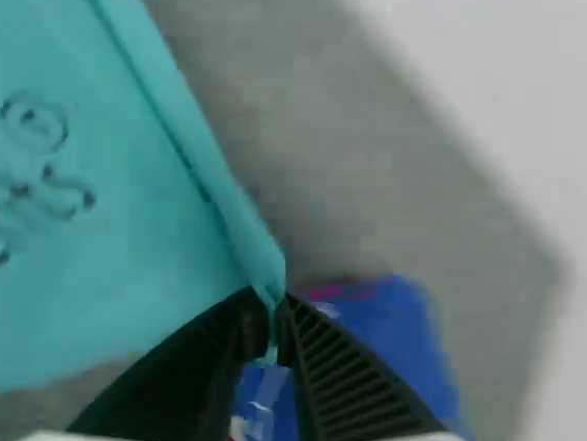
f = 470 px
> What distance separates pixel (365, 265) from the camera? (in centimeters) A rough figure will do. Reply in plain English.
The estimated depth of pixel (365, 265) from the camera is 42cm.
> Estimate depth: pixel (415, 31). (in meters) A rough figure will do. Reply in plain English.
Pixel (415, 31) has a depth from the camera of 0.48m.
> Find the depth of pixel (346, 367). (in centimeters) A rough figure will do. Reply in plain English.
From the lens, pixel (346, 367) is about 10cm away.
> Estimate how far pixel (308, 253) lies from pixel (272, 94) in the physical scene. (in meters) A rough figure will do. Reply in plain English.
Pixel (308, 253) lies at a distance from pixel (272, 94) of about 0.13m.
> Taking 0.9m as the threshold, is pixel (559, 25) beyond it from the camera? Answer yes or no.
no
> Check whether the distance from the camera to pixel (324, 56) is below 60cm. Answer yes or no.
yes
